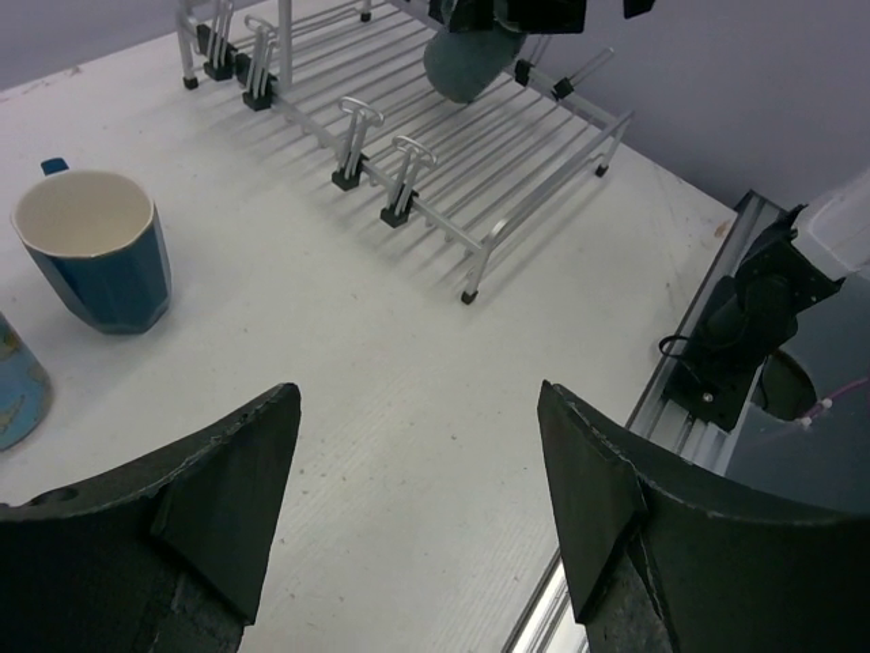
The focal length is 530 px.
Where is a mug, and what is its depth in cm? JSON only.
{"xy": [86, 223], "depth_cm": 34.9}
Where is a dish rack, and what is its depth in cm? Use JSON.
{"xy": [340, 68], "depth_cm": 68.7}
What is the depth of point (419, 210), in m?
0.482
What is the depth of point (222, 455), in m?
0.096
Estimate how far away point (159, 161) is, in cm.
53.3
